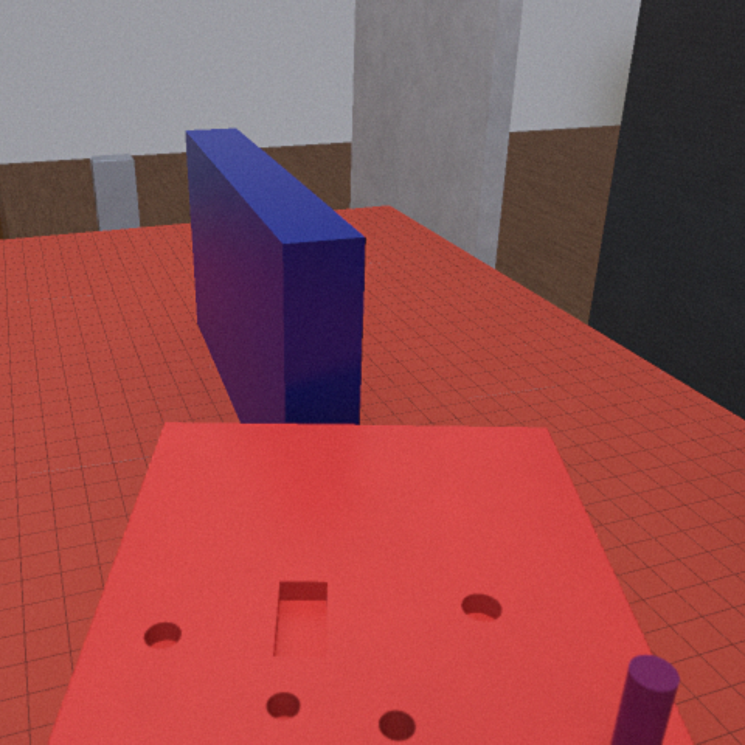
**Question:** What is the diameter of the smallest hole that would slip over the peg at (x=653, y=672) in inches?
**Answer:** around 0.3 inches

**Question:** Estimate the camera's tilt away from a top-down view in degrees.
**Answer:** around 64°

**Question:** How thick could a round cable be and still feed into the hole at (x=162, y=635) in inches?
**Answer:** around 0.3 inches

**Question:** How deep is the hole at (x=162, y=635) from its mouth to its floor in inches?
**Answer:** around 0.2 inches

